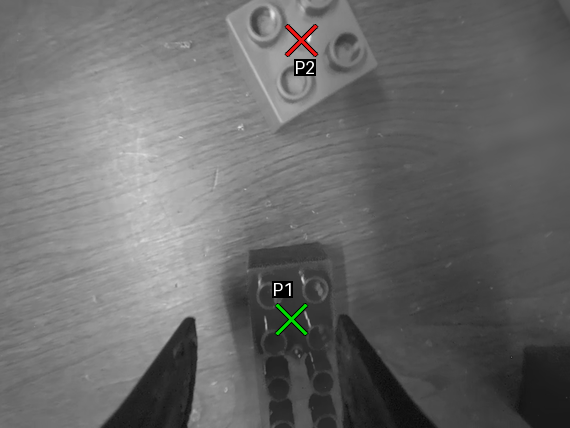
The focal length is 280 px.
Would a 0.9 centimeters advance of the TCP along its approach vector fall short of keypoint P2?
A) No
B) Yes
B) Yes
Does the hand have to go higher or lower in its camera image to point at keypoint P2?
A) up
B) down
A) up
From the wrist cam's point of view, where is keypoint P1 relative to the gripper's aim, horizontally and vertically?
0.7 centimeters right and 0.2 centimeters up
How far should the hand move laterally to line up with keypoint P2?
0.8 centimeters right
